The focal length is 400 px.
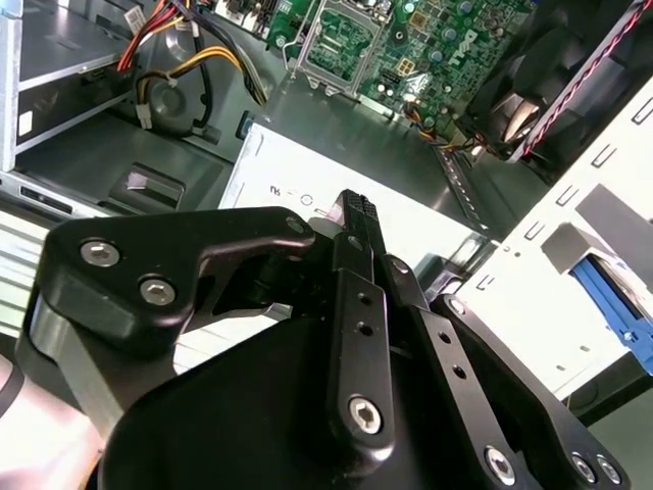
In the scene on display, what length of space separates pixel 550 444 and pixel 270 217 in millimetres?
84

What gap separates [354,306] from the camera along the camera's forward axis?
8.9 cm

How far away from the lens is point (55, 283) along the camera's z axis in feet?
0.22

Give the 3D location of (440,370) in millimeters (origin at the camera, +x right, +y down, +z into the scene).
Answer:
(23, 26, 82)

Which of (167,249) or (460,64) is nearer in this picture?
(167,249)

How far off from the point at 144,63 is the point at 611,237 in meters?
0.40

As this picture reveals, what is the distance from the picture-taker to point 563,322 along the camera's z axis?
0.46m

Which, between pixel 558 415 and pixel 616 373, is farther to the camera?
pixel 616 373

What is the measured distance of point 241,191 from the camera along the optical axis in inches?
8.41

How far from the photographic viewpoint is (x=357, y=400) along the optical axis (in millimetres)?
66

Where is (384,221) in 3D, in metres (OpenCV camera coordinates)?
(0.032, -0.012, 0.219)

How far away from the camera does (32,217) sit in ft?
0.71

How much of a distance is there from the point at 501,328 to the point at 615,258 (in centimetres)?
14.8

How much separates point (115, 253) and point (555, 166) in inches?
7.67

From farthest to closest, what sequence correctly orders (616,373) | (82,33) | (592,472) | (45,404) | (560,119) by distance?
(616,373), (45,404), (82,33), (560,119), (592,472)

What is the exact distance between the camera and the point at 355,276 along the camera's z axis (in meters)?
0.10

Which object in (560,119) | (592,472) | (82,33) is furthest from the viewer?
(82,33)

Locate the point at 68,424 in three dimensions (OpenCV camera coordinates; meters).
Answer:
(-0.253, 0.179, 0.393)

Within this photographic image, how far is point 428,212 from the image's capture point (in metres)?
0.21

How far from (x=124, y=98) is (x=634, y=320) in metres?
0.43

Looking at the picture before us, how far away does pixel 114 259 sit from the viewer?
7.3cm

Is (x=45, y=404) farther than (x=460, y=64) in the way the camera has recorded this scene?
Yes

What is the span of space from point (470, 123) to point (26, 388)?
1.532 ft
